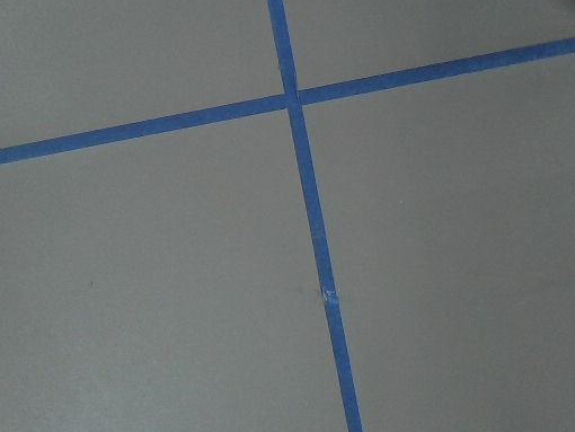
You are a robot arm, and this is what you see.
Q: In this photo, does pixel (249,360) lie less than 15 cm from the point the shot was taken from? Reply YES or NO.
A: NO
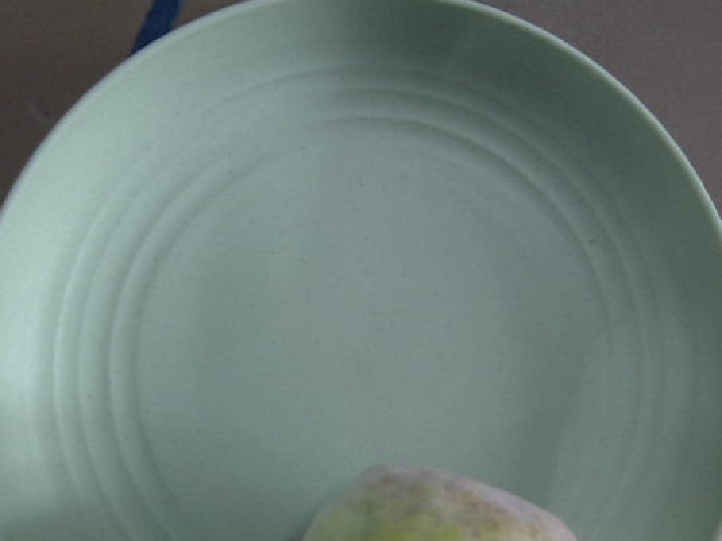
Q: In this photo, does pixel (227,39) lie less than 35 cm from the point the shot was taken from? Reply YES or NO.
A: YES
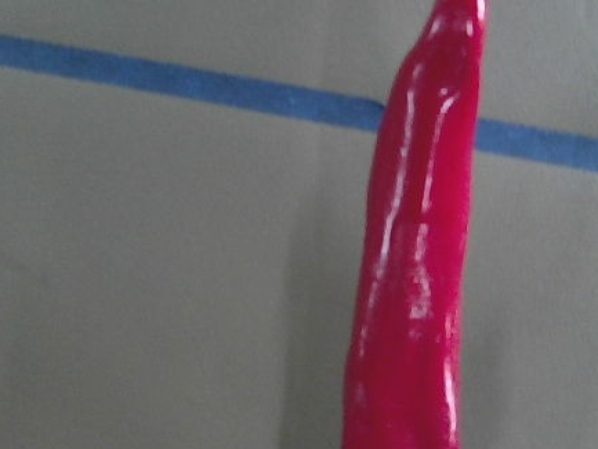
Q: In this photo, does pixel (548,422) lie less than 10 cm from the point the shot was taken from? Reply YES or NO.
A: NO
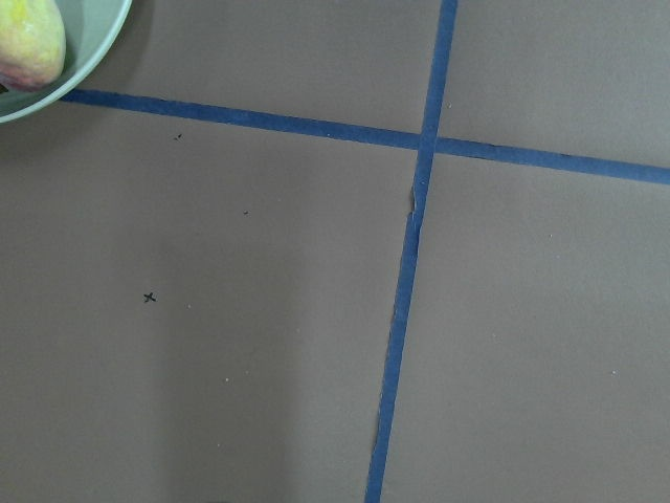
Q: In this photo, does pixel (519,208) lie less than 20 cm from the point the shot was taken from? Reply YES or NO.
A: NO
